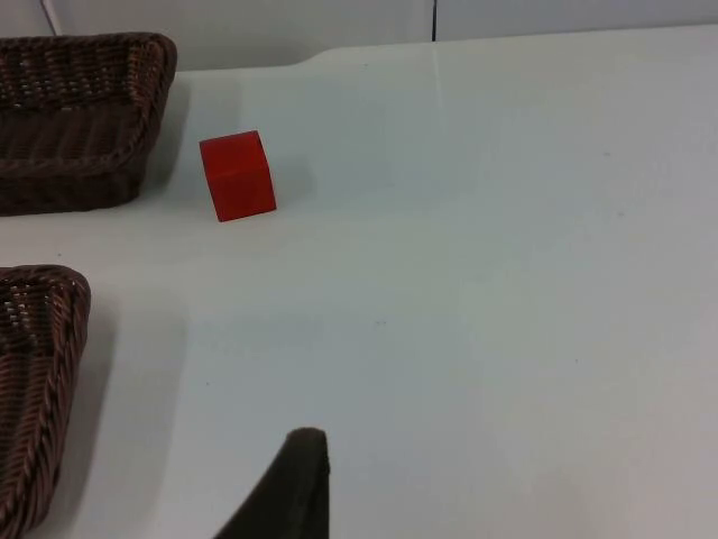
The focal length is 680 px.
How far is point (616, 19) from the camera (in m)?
0.722
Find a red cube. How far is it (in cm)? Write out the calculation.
Position in the image: (236, 175)
Edge pixels: (228, 136), (247, 216)
Size in pixels = sqrt((247 - 228)^2 + (216 - 136)^2) = 82 px
Real size ≈ 6.6 cm
Depth = focal length * real size / size in pixels = 680 * 6.6 / 82 = 54.7 cm
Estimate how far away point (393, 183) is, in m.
0.589
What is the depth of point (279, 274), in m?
0.527
